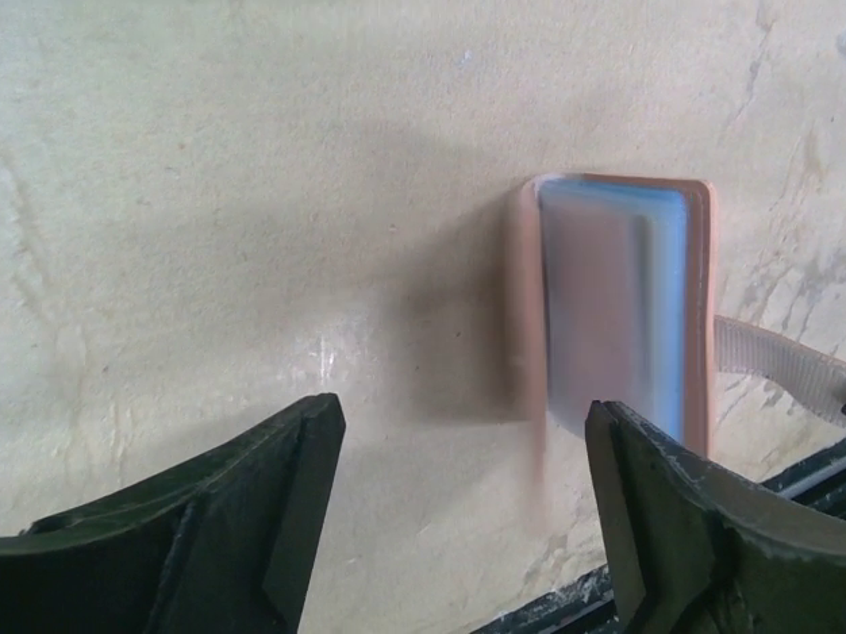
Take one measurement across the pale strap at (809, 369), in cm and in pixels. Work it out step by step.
Physical size ≈ 1.5 cm
Edge pixels: (799, 402), (816, 351)
Apparent size = √((816 − 799)² + (402 − 351)²) = 54 px
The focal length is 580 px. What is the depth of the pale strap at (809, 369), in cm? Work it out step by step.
Distance = focal length × physical size ÷ apparent size = 580 × 1.5 ÷ 54 = 16.1 cm
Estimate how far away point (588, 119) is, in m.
0.225
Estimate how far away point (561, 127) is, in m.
0.219
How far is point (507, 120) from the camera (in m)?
0.207
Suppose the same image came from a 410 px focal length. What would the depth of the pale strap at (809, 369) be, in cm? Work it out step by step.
Distance = focal length × physical size ÷ apparent size = 410 × 1.5 ÷ 54 = 11.4 cm
